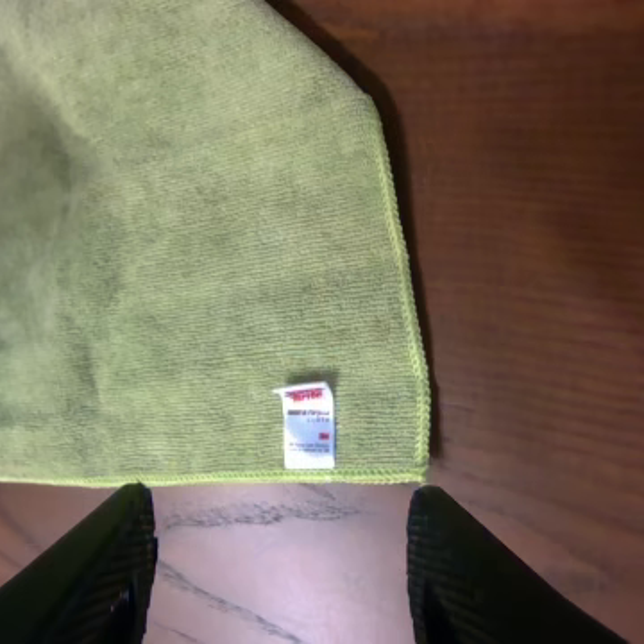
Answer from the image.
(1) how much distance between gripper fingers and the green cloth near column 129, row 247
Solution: 19.2 centimeters
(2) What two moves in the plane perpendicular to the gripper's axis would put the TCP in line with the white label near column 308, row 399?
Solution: 1.2 centimeters right, 5.4 centimeters down
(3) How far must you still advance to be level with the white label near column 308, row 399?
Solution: 12.5 centimeters
